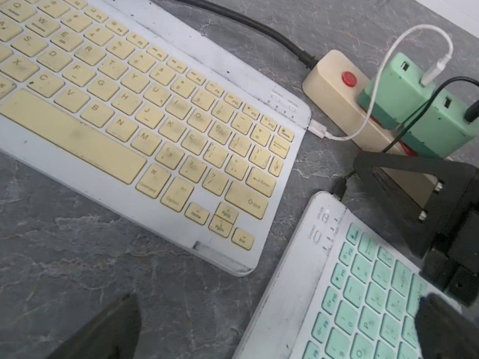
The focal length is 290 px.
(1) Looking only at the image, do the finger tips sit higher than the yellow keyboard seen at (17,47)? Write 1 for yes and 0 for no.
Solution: 0.
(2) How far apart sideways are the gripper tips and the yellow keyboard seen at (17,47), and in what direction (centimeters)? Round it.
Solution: Looks like 17 cm left.
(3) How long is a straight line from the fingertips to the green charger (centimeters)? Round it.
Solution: Distance is 19 cm.
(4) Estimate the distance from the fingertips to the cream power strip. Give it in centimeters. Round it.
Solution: The fingertips are 20 cm from the cream power strip.
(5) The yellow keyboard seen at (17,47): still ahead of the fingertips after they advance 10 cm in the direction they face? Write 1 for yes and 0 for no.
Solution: 1
